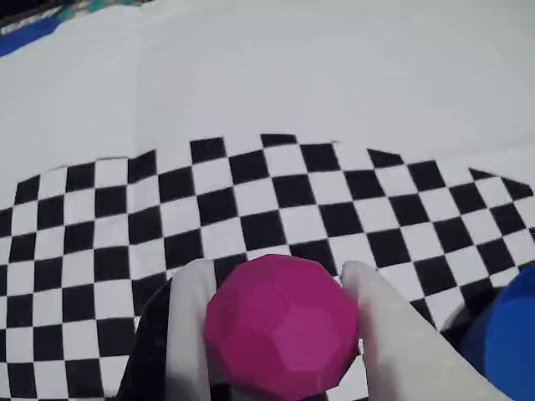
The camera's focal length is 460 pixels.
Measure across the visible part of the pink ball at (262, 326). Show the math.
True span ≈ 3.2 cm
Endpoints: (205, 324), (357, 331)
Apparent span = √((357 − 205)² + (331 − 324)²) = 152 px
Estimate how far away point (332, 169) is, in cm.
25.1
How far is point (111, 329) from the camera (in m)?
0.192
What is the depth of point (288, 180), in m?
0.241
